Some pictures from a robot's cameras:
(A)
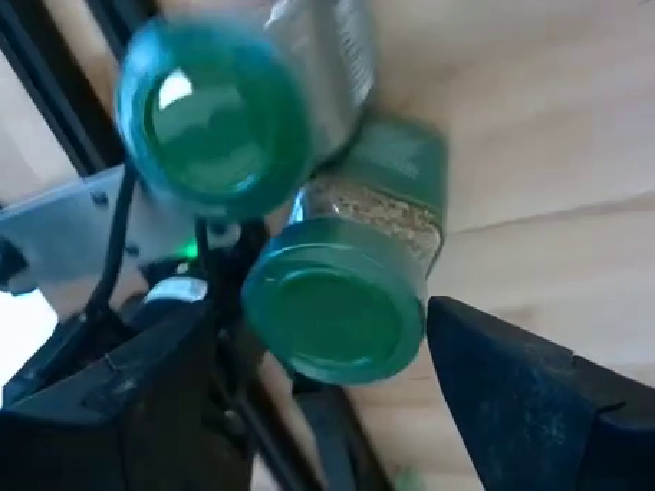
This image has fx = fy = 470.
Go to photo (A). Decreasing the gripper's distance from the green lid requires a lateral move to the left.
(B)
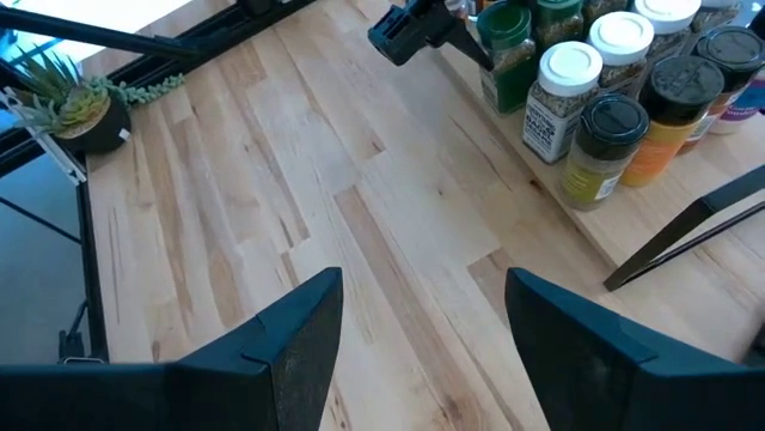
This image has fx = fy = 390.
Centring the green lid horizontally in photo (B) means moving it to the left.
